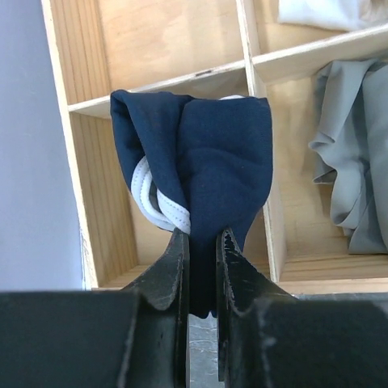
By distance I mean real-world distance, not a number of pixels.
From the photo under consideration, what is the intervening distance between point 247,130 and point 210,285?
2.81 inches

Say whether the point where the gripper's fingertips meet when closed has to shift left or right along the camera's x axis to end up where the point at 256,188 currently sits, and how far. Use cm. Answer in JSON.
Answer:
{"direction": "right", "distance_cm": 2.3}

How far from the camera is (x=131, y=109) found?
5.55 inches

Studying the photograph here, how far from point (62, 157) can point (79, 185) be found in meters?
0.106

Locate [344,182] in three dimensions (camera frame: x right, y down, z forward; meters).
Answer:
(0.079, -0.006, 0.162)

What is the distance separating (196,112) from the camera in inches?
5.88

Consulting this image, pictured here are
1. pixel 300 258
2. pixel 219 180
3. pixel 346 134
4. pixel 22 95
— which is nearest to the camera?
pixel 219 180

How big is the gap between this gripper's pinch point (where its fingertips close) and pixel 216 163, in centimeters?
3.4

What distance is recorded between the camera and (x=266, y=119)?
0.148 metres

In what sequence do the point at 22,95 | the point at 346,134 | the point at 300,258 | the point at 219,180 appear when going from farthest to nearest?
1. the point at 22,95
2. the point at 300,258
3. the point at 346,134
4. the point at 219,180

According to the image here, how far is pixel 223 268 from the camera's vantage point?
95 millimetres

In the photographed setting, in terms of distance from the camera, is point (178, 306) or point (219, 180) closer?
point (178, 306)

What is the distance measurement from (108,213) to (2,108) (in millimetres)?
108

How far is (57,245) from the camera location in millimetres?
269

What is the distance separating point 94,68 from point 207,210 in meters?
0.137

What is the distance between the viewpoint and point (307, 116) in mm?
182

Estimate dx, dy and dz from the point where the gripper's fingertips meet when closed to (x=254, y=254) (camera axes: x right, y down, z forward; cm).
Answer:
(3.3, 1.9, 5.0)

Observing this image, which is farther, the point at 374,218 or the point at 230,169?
the point at 374,218

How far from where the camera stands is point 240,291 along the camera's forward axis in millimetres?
75

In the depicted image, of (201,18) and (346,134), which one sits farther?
(201,18)

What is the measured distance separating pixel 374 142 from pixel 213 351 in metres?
0.172

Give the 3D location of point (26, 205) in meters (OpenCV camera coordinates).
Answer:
(-0.125, 0.009, 0.243)

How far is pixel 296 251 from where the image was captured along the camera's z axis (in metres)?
0.192

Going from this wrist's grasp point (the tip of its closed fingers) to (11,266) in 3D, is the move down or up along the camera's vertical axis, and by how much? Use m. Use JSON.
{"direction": "down", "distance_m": 0.033}

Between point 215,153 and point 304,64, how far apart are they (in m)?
0.068

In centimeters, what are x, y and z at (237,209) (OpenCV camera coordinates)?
(1.9, 0.7, 13.9)

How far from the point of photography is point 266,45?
0.189 metres
